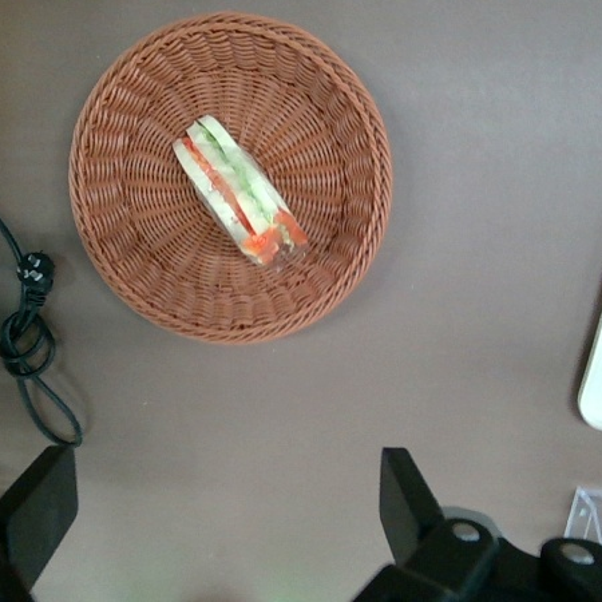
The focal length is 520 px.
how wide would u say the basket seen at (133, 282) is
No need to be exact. 29 cm
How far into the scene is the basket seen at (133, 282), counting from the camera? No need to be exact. 50 cm
